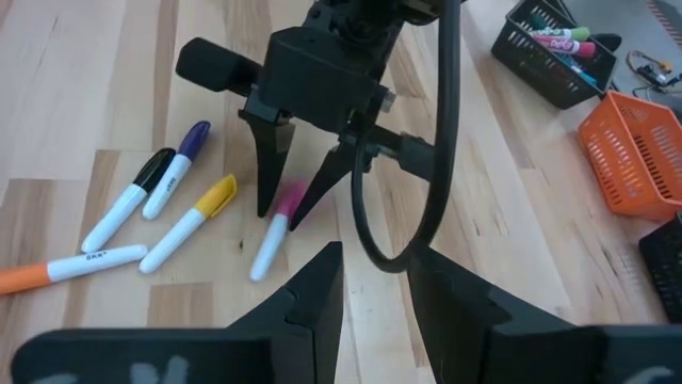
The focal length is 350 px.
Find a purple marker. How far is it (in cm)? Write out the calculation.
Pixel: (195, 139)
Edges: (147, 219), (205, 121)
Span in the image = √((205 − 147)² + (219 − 121)²) = 114 px
Actual span ≈ 8.7 cm
Distance from the camera = focal length × actual span / span in the image = 350 × 8.7 / 114 = 26.7 cm
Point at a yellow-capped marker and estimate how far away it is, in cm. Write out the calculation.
Pixel: (216, 197)
Edges: (143, 272), (235, 180)
Span in the image = √((235 − 143)² + (272 − 180)²) = 130 px
Actual span ≈ 8.6 cm
Distance from the camera = focal length × actual span / span in the image = 350 × 8.6 / 130 = 23.2 cm
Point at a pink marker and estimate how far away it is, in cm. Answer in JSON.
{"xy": [261, 259], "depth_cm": 24.2}
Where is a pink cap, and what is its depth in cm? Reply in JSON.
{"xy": [282, 209], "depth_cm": 26.3}
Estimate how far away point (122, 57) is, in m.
0.288
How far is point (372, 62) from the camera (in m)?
0.182
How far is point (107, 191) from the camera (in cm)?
23.6
